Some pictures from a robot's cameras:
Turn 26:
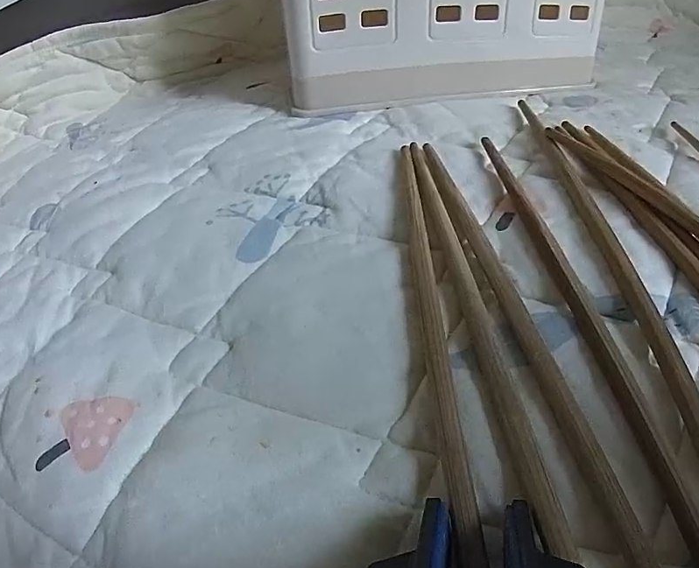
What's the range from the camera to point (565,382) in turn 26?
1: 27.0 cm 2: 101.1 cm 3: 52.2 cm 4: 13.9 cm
4
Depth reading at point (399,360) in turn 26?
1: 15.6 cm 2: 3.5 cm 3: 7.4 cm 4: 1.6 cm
1
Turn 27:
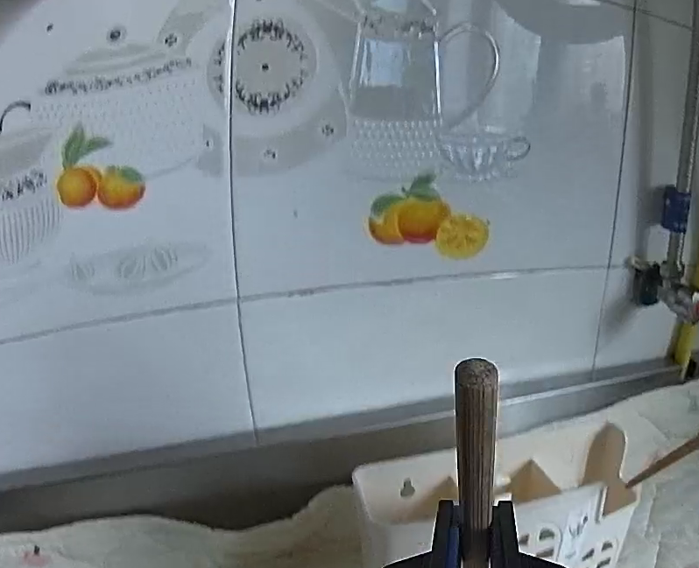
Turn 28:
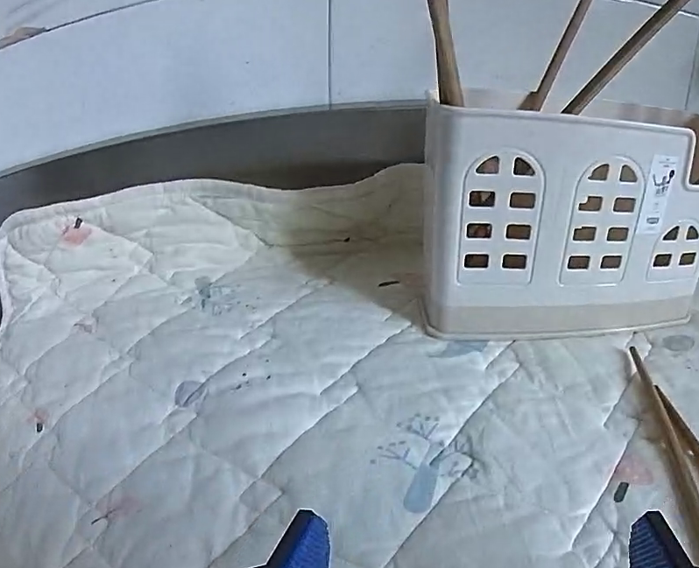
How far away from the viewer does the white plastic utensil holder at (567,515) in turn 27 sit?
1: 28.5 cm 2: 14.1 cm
1
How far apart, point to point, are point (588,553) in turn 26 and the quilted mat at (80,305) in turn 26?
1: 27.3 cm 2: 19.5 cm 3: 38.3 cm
2
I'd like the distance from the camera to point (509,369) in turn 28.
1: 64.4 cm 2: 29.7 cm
2
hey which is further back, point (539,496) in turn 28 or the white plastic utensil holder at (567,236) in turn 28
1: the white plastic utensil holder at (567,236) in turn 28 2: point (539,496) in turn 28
1
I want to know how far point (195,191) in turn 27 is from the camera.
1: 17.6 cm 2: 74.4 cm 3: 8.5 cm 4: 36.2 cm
4
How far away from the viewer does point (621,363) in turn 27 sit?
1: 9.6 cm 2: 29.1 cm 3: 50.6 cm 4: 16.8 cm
3
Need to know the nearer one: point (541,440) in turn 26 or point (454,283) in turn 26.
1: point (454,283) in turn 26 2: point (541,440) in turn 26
2
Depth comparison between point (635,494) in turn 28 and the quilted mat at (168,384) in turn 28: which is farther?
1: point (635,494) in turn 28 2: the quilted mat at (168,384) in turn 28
2
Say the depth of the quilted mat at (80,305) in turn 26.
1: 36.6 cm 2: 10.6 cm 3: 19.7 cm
3
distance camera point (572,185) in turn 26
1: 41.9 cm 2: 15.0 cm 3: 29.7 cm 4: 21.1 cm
4
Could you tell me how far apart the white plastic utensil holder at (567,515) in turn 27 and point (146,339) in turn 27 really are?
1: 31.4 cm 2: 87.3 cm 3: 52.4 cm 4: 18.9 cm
1
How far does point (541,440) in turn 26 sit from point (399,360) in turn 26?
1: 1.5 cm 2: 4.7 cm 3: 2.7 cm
2
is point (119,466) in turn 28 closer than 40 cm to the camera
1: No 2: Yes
2
